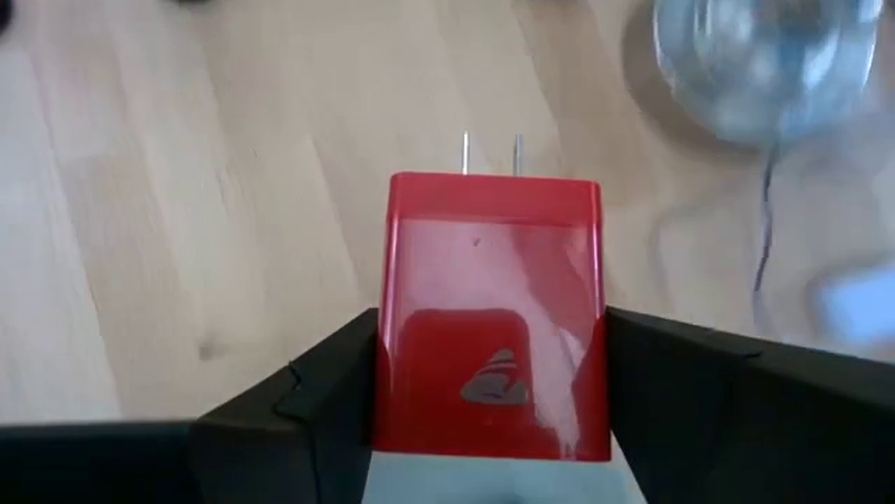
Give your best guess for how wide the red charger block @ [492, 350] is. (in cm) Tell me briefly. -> Roughly 4.4 centimetres.
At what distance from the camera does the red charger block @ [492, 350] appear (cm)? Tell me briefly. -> Estimated at 8.6 centimetres.
